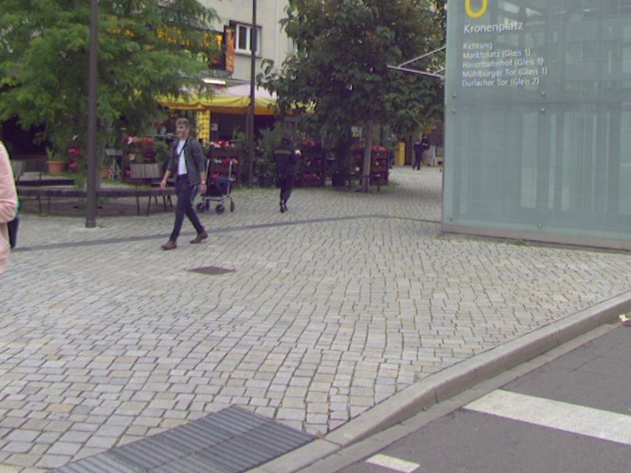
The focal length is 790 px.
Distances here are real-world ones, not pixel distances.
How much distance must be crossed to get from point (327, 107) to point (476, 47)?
9930 millimetres

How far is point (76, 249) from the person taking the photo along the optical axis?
1036 cm

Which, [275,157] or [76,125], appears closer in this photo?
[76,125]

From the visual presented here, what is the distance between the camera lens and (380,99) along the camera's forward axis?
21282 mm

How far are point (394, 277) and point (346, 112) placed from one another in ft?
44.4

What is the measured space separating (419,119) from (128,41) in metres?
9.77

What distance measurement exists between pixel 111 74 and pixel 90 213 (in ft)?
7.81

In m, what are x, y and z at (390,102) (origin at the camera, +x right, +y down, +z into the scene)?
(2.00, -3.43, 20.86)

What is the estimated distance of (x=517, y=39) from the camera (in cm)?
1213

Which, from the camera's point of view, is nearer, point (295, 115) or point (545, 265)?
point (545, 265)

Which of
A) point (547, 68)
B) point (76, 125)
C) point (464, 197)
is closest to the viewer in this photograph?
point (547, 68)

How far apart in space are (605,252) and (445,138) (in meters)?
3.14

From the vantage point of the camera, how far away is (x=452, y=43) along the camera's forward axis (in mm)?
12820

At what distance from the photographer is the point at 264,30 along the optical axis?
3611 centimetres

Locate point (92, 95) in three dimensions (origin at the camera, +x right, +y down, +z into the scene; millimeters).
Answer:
(-3498, -2130, 12152)

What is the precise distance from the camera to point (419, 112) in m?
20.9

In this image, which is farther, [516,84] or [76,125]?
[76,125]

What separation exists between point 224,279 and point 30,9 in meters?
8.39

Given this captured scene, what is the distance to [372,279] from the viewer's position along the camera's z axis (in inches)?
348

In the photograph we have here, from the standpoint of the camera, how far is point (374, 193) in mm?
22044

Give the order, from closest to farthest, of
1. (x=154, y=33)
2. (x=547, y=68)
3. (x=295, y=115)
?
(x=547, y=68), (x=154, y=33), (x=295, y=115)

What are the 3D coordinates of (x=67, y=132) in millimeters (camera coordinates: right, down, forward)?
(-4560, -1828, 14299)

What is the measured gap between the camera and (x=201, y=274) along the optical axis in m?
9.17
